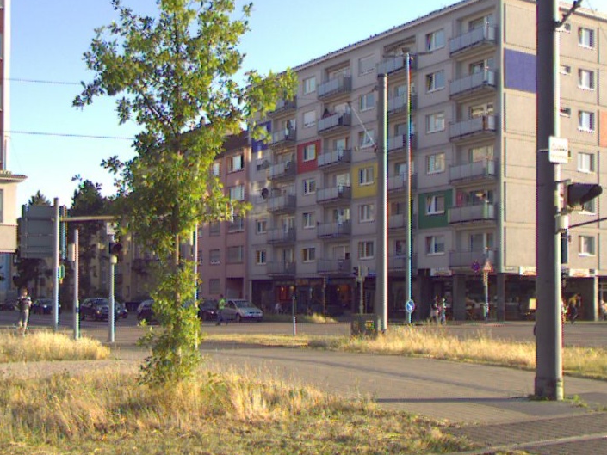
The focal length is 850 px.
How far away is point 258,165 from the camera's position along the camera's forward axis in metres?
79.6

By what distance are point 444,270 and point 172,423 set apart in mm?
56413

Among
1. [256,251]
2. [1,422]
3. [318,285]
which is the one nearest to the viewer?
[1,422]

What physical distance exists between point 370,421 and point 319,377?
361 cm

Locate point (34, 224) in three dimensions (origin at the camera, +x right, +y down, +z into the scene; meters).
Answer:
(-13.13, -0.18, 40.12)

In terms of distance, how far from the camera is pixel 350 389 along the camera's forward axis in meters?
11.0

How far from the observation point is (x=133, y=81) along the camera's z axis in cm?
981

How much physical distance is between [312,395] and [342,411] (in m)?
0.76

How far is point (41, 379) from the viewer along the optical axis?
12.0 meters

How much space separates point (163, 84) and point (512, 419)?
18.4 ft

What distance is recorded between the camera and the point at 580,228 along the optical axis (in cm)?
6170

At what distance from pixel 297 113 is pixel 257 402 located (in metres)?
65.6

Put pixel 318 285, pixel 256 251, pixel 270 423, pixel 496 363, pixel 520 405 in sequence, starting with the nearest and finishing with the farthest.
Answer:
pixel 270 423 < pixel 520 405 < pixel 496 363 < pixel 318 285 < pixel 256 251

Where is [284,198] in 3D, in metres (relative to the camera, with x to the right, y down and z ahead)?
(-1.81, -2.42, 74.75)

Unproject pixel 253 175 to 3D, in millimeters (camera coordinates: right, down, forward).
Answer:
(-4866, -4624, 80227)

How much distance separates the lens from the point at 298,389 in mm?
11177

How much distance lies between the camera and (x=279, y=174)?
253 feet

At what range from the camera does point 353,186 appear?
68.3 meters

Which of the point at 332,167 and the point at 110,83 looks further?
the point at 332,167

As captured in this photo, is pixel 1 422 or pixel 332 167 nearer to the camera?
pixel 1 422

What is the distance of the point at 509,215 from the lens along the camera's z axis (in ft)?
189

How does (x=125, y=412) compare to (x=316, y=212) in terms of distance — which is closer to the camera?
(x=125, y=412)

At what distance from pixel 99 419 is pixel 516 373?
26.1 feet
